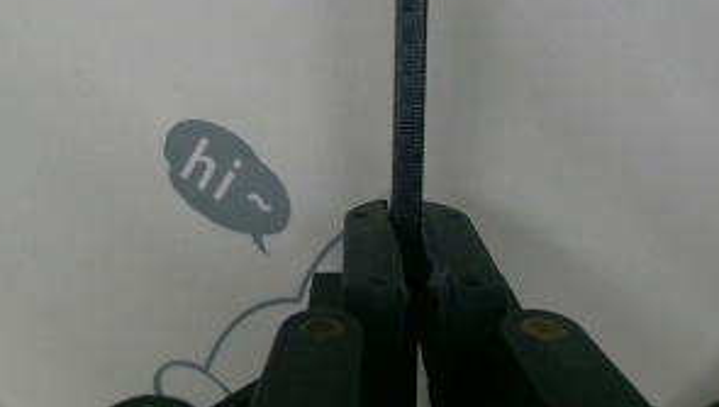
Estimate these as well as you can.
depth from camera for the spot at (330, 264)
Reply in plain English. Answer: The depth is 115 mm.
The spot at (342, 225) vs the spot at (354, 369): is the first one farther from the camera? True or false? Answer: True
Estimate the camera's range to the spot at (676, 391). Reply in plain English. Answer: Approximately 112 mm.
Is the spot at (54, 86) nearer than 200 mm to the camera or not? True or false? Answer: True
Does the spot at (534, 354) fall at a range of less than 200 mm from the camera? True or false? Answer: True
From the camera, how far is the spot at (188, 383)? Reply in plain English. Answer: About 120 mm.
